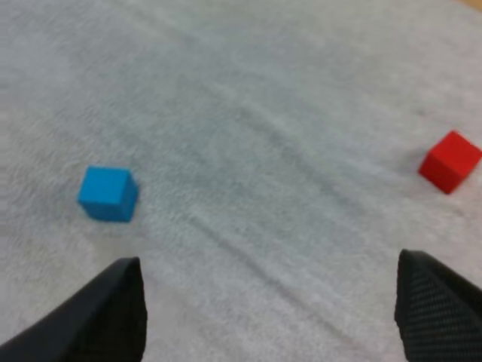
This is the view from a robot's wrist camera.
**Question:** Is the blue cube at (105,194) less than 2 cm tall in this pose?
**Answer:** no

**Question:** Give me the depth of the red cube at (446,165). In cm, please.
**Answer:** Around 44.4 cm.

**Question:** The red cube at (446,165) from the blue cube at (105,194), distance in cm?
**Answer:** Close to 32.6 cm.

